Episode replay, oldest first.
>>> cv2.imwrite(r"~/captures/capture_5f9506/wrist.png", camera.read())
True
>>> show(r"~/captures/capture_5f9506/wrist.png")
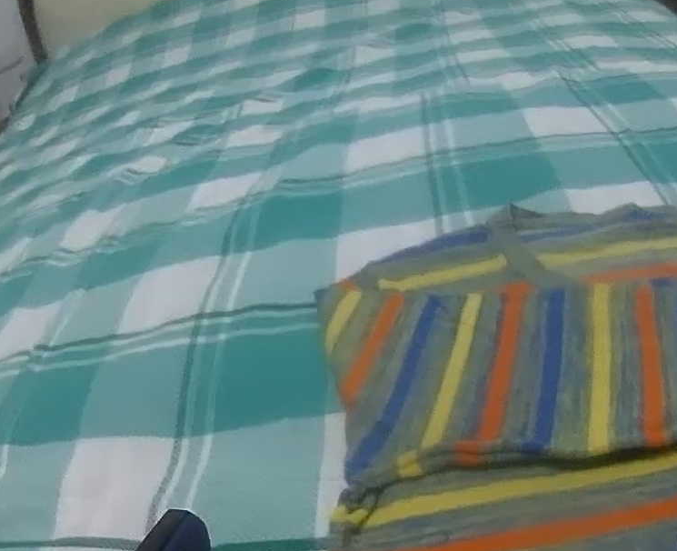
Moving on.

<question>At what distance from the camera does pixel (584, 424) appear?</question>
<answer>24.2 cm</answer>
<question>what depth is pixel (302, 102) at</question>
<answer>80.3 cm</answer>
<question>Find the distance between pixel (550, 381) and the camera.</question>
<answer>26.9 cm</answer>
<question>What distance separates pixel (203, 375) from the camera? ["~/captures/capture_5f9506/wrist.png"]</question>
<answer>34.6 cm</answer>
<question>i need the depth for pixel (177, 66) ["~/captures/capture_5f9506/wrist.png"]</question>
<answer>127.9 cm</answer>
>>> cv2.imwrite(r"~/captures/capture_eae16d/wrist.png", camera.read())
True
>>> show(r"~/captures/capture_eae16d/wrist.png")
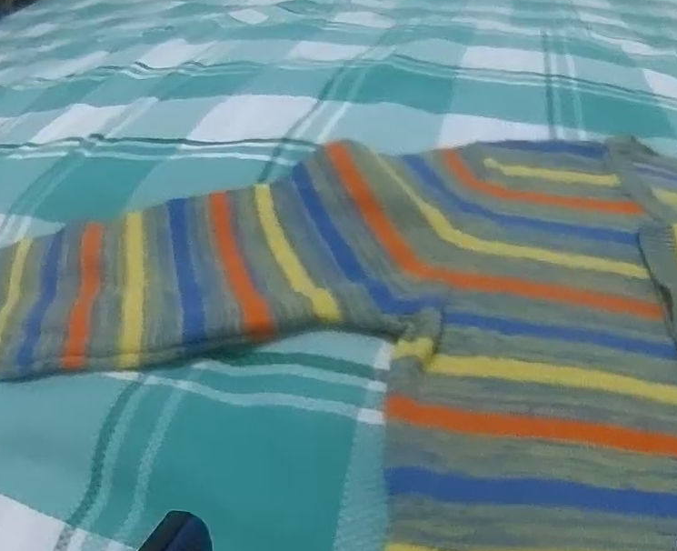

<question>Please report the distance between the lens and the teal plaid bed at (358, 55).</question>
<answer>50.9 cm</answer>
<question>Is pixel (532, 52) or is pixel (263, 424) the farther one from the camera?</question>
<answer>Pixel (532, 52)</answer>
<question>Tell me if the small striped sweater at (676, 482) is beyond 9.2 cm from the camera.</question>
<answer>Yep</answer>
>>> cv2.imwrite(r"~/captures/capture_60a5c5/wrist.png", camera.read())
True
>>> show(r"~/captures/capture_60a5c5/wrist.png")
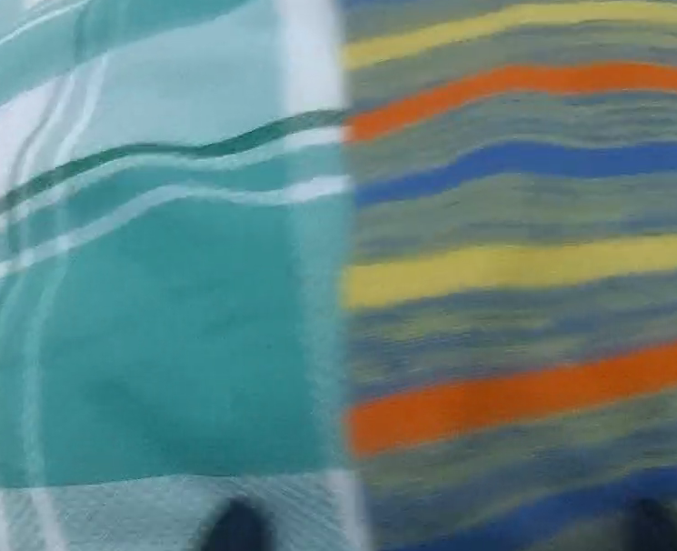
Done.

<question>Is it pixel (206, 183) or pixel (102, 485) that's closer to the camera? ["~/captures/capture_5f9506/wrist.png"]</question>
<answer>Pixel (102, 485)</answer>
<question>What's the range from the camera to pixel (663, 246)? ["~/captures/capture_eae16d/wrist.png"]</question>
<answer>26.5 cm</answer>
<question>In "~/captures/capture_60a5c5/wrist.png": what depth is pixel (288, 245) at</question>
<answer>12.2 cm</answer>
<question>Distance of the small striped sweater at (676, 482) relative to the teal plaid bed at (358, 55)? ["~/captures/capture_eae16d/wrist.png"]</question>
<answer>45.9 cm</answer>
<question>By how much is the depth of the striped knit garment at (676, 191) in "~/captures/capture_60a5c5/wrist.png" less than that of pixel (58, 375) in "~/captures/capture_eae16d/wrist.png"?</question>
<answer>12.4 cm</answer>
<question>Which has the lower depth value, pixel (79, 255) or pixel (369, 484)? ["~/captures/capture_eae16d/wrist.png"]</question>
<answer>Pixel (369, 484)</answer>
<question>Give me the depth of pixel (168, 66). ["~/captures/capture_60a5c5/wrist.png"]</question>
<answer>17.3 cm</answer>
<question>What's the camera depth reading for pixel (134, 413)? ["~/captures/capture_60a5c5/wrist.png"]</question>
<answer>11.3 cm</answer>
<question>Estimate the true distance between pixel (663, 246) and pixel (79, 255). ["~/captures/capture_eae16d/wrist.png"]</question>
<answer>31.8 cm</answer>
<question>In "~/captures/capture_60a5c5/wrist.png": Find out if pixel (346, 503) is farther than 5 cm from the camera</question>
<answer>Yep</answer>
